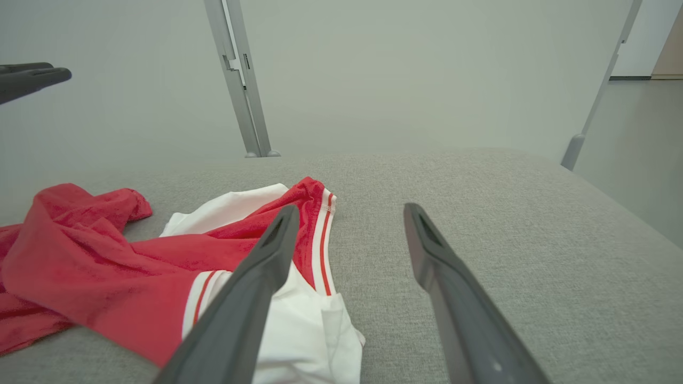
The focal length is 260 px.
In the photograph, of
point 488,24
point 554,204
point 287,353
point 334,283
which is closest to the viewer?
point 287,353

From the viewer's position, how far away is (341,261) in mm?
234

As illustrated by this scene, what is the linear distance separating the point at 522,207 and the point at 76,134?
3.521ft

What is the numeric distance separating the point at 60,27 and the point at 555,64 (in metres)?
1.240

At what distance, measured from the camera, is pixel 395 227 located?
26.9 cm

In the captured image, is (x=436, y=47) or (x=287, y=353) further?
(x=436, y=47)

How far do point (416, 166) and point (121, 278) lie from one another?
35.3 centimetres

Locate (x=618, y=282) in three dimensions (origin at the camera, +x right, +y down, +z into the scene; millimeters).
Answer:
(226, 75, 204)

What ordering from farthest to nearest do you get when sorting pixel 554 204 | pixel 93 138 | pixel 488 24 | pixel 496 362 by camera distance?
pixel 93 138 → pixel 488 24 → pixel 554 204 → pixel 496 362

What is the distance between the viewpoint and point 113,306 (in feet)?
0.580

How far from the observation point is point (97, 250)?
0.200 meters

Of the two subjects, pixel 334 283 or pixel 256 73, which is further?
pixel 256 73

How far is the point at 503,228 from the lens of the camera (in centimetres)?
26.3

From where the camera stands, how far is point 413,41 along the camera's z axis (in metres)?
0.633

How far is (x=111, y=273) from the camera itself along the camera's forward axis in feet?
0.625

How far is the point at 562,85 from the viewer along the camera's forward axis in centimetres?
69.9

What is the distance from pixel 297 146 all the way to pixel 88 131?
23.43 inches

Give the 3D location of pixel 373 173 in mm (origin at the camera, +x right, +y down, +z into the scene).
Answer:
(45, -24, 371)

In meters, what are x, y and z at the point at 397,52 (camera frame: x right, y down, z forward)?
(0.138, -0.341, 0.645)

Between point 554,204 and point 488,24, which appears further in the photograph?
point 488,24

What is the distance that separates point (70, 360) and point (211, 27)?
2.218 feet

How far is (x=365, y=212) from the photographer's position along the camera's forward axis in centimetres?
29.1

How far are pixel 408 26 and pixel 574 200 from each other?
1.708 ft
